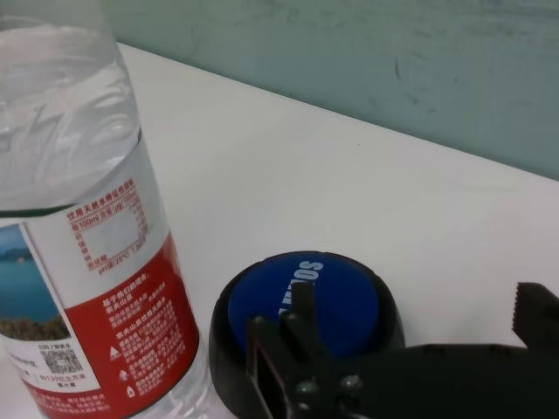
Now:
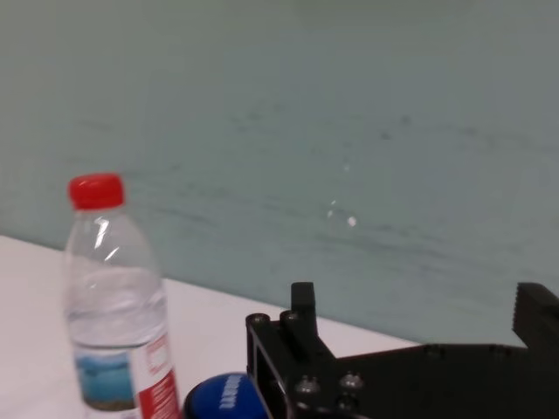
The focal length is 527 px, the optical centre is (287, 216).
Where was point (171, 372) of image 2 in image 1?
[158, 262]
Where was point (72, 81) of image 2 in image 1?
out of view
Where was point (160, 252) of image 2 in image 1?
[232, 47]
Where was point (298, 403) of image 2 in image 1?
on the gripper
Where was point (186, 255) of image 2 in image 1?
[266, 51]
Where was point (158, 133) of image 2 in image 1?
out of view
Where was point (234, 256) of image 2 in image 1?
[334, 51]
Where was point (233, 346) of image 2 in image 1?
[321, 192]
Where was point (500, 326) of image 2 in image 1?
out of view
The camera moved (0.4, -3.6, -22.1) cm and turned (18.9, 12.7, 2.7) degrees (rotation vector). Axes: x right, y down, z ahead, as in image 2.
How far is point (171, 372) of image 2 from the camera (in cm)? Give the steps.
Same point in image 1: (158, 262)
Lens distortion: small
Without the rotation = (158, 262) rotated by (-18.9, -12.7, -2.7) degrees = (11, 474)
Shift in x = 11 − 171 = -160 px
Pixels from centre = 11 − 287 = -276 px
Depth = (focal length × move right − pixels from centre × move ahead) / shift = (527 × 0.4 − (-276) × (-22.1)) / (-160) = (210.8 − 6099.6) / (-160) = -5888.8 / (-160) = 36.8 cm
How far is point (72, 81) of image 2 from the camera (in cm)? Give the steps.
Same point in image 1: out of view, so can't triangulate
Depth by eye ≈ 74.4 cm
